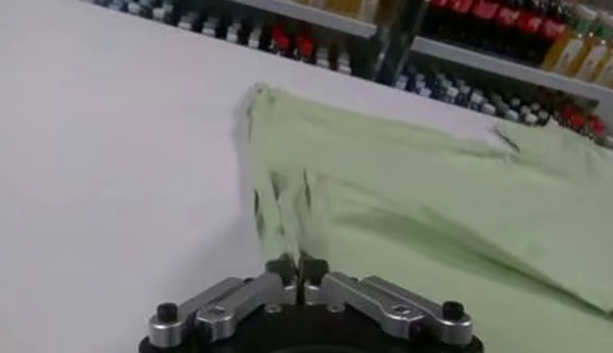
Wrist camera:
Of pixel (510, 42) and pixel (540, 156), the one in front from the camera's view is pixel (540, 156).
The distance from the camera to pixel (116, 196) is 30.3 centimetres.
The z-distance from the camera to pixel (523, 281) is 36.5 centimetres.
